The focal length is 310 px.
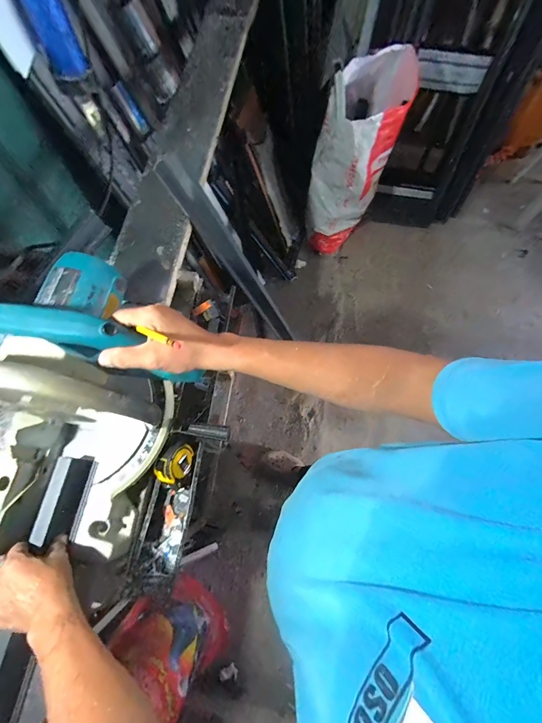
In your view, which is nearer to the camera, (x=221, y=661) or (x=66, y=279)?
(x=66, y=279)

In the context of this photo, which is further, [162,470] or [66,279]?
[162,470]

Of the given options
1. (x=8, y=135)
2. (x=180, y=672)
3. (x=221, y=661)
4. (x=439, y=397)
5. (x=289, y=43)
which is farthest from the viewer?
(x=289, y=43)

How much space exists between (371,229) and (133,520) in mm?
1669

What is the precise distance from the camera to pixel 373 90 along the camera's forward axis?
1188mm

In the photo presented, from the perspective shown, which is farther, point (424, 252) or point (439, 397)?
point (424, 252)

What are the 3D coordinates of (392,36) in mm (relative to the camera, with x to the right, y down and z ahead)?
(639, -1701, 1640)

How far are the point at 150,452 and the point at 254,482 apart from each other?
88.7cm

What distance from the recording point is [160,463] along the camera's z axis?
58.7 centimetres

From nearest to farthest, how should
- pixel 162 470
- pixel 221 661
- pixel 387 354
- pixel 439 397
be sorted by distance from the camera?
pixel 439 397
pixel 387 354
pixel 162 470
pixel 221 661

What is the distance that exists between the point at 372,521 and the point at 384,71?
1439 millimetres

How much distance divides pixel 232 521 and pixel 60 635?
1051mm

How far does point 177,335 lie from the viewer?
36.8 cm

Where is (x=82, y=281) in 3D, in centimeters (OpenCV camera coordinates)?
(-26.8, -11.5, 44.7)

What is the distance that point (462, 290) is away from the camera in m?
1.782

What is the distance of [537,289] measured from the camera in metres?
1.750

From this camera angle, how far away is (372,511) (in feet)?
1.003

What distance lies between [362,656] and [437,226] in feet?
8.039

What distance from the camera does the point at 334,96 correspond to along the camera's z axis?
3.580 feet

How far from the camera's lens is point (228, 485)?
4.442ft

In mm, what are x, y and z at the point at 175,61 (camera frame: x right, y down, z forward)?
(-319, -1005, 1050)

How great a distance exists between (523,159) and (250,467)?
2168mm

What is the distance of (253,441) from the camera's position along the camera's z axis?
1.416m
